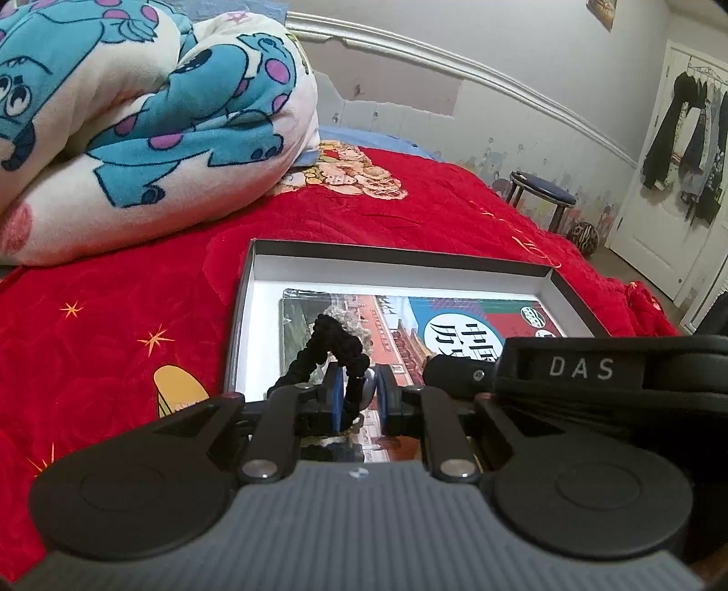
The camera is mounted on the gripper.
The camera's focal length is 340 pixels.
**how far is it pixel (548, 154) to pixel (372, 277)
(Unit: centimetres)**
Best guess: 178.6 centimetres.

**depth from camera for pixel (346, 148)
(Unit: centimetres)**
Somewhere near 67.0 centimetres.

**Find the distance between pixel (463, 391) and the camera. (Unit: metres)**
It's roughly 0.135 metres from the lens.

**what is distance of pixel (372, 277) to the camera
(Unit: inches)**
Close to 11.7 inches.

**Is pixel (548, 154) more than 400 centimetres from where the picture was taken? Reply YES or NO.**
NO.

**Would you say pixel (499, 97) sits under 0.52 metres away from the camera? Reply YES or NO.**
NO.

